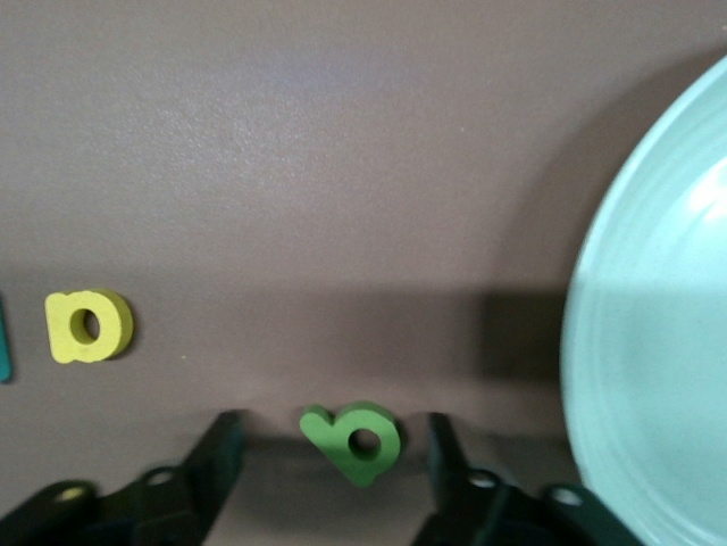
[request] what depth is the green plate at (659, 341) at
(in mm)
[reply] 141 millimetres.
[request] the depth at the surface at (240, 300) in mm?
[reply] 150 millimetres.
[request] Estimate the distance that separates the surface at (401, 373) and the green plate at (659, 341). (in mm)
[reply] 84 millimetres.
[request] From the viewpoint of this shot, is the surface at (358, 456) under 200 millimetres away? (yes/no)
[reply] Yes.
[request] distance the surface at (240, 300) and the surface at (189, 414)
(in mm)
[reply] 45 millimetres.
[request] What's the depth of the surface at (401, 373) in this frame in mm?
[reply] 151 millimetres.
